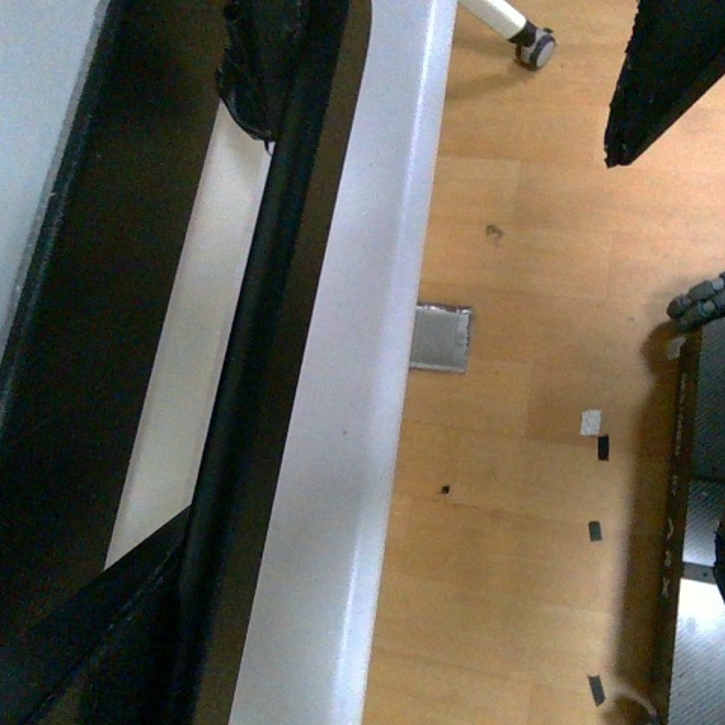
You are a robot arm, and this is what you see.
Find the offset of the handle at pixel [262, 302] from the fingertip point, expressed in the gripper frame. Round it. Reply in plain English. 3 cm left, 4 cm up and 0 cm back to get there.
